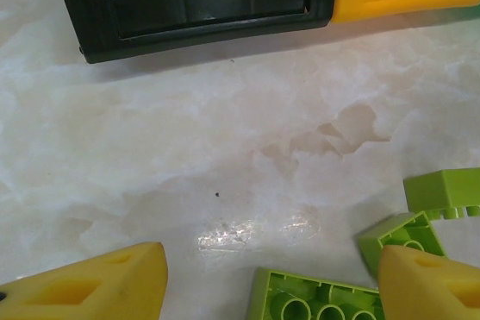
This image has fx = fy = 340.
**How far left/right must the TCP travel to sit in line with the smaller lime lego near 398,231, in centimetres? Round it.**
Right: 6 centimetres.

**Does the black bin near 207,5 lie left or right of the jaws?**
Left.

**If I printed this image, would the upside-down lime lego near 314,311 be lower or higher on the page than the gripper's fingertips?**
Lower.

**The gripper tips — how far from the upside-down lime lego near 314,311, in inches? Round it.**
3 inches.

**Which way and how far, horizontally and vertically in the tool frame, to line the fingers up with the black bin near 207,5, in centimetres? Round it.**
Left: 3 centimetres, then up: 6 centimetres.

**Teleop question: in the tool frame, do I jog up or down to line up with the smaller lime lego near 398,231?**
Down.

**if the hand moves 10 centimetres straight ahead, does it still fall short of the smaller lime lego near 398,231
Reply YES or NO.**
NO.

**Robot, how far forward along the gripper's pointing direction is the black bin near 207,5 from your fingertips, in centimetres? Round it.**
9 centimetres.

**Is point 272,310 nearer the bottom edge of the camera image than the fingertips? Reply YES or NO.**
YES.

